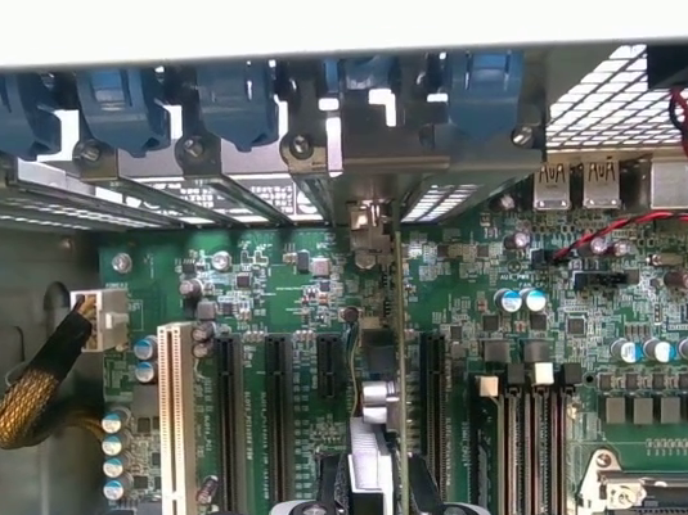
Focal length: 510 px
Input: The surface at x=601, y=374: how much farther than the surface at x=192, y=197? Measure in mm. Roughly is fine. Digits only.
Output: 70
Input: Distance from camera to the surface at x=621, y=405 minus distance to the surface at x=313, y=84: what is it? Measure in mm. Roughly is fine. Digits only.
Output: 101
Input: Where along the depth axis is the surface at x=331, y=238, counting from the camera? Measure in mm. Roughly is fine. Digits only.
Output: 205
Input: Of the surface at x=44, y=111 and the surface at x=100, y=438, which has the smaller depth?
Output: surface at x=44, y=111
Input: need distance the surface at x=192, y=197 to the surface at x=313, y=84
Measure in mm. Roughly is fine. Digits only.
Output: 52
Input: How far does the surface at x=100, y=438 sit from the surface at x=621, y=405? Measure in mm. Roughly is fine. Digits only.
Output: 209
Input: Please give distance of the surface at x=601, y=374 from the surface at x=331, y=238. Measure in mm. Roughly is fine. Digits only.
Output: 120
